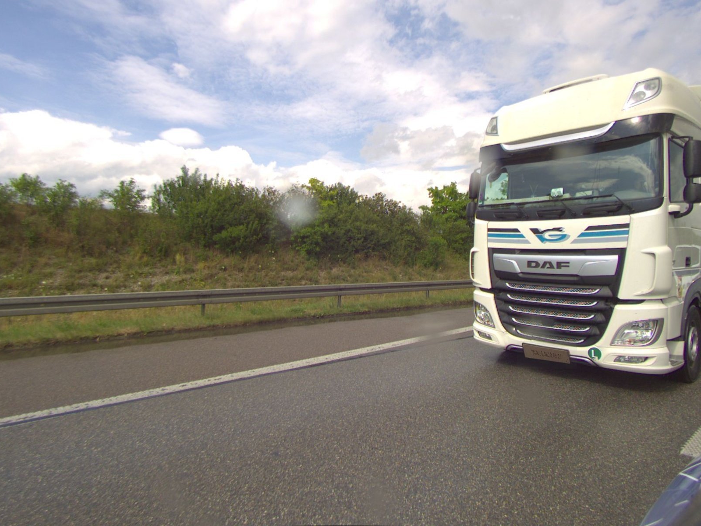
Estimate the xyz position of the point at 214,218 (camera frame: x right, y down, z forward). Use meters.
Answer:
(-5.63, -1.79, 17.81)

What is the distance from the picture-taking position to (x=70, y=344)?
7430mm

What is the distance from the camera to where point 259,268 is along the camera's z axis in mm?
17581

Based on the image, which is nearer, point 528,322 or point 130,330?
point 528,322

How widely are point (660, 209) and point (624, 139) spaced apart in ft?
3.09

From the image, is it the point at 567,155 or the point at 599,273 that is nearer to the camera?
the point at 599,273

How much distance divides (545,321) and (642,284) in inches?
48.2

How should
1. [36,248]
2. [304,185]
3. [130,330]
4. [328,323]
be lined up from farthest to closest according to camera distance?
1. [304,185]
2. [36,248]
3. [328,323]
4. [130,330]

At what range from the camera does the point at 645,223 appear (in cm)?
488

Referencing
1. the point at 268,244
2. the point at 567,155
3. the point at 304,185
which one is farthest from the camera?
the point at 304,185

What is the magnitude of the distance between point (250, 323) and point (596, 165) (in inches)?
289

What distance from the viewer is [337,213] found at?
75.0 ft

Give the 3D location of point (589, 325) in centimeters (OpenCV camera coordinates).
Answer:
(286, 72, 526)

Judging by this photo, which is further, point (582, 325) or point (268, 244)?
point (268, 244)

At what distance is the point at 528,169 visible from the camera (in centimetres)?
735

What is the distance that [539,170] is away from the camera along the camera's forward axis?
7.26m

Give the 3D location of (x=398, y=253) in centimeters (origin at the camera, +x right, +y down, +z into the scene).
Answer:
(268, -52, 2435)

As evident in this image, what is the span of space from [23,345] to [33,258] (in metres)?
8.02

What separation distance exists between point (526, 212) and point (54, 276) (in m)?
13.7

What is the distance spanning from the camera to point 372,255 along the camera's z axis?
2345 centimetres

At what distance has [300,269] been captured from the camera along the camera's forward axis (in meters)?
18.9

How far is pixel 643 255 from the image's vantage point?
4899mm

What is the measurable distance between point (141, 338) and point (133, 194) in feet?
37.6
